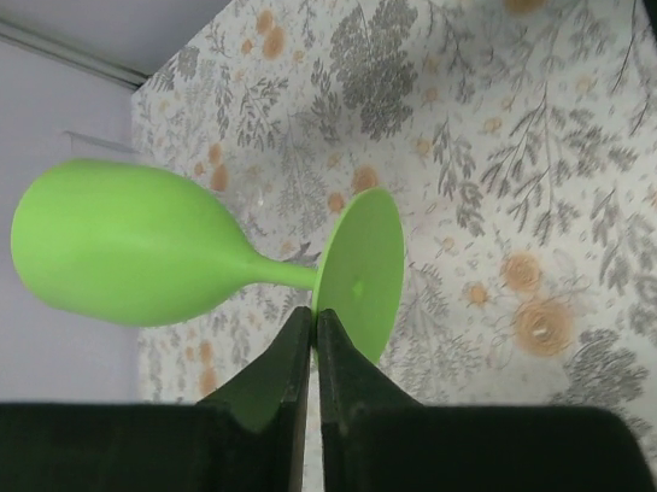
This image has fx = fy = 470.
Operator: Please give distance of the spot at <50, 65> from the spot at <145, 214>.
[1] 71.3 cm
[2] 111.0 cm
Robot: [1]
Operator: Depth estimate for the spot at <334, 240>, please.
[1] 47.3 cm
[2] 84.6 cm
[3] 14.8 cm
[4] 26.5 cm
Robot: [3]
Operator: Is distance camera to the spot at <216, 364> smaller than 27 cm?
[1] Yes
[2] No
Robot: [2]
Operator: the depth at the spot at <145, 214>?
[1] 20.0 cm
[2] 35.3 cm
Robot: [1]
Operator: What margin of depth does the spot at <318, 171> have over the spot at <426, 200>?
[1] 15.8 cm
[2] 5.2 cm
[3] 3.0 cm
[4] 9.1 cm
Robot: [4]
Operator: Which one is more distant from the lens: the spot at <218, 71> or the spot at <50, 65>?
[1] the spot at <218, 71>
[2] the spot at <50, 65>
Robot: [2]
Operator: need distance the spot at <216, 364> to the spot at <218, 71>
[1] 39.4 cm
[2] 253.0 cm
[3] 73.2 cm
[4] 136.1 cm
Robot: [1]
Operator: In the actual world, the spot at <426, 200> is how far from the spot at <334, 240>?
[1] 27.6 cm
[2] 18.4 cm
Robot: [1]
